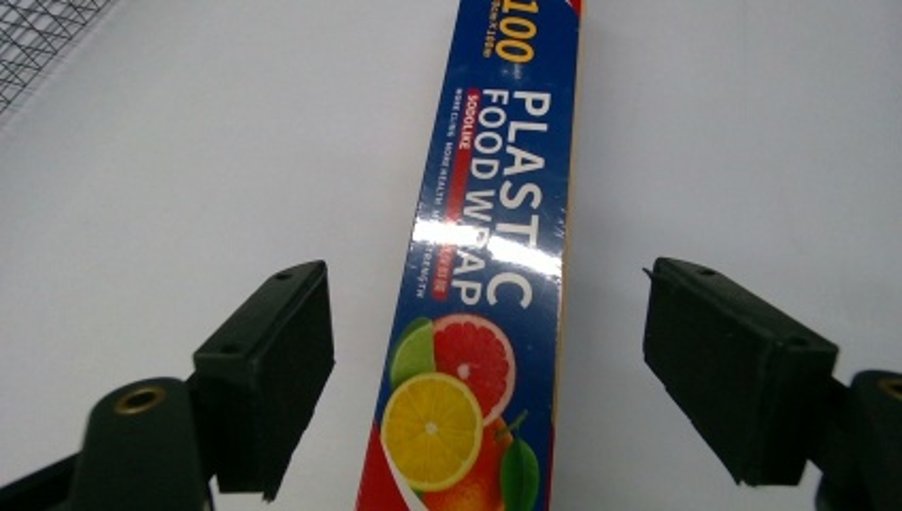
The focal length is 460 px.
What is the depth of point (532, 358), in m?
0.136
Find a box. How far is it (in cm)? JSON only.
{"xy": [462, 435], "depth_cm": 13.0}
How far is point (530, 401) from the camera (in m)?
0.131
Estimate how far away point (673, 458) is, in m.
0.173
